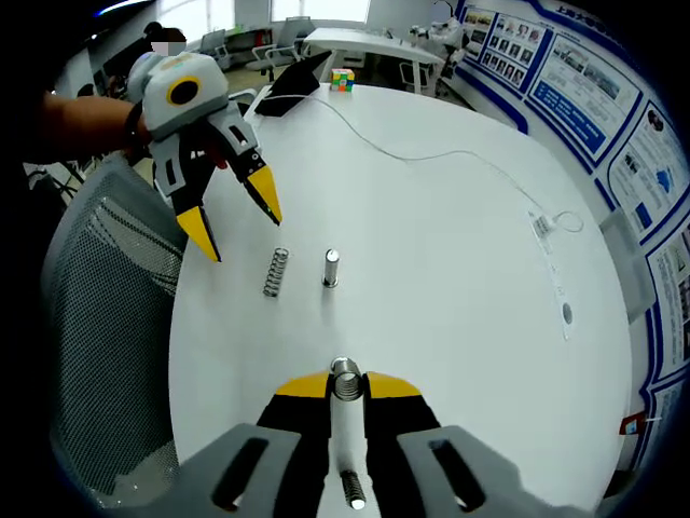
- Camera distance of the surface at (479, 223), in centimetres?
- 31cm
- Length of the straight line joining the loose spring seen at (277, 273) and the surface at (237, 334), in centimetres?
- 8cm
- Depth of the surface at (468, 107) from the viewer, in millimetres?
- 2423mm
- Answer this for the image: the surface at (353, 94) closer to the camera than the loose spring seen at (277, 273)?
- no
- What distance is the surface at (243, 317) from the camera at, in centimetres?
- 21cm
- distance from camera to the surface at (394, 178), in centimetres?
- 32cm
